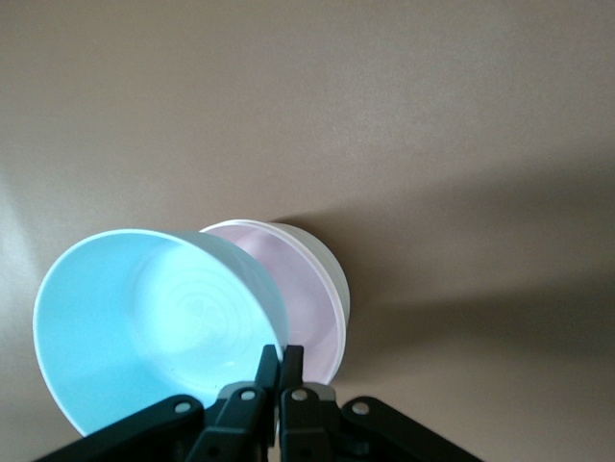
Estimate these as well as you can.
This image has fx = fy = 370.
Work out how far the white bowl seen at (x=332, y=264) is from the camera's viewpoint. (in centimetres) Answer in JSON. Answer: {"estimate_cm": 22.2}
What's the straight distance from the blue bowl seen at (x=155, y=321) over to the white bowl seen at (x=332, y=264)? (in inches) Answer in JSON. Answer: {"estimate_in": 4.0}
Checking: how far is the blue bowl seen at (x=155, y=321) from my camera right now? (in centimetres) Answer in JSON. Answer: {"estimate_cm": 19.0}
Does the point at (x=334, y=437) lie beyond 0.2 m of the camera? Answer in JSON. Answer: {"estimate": false}
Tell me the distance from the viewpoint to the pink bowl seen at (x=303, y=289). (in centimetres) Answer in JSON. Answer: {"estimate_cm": 23.4}
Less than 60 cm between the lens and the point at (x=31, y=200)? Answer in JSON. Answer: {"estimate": true}
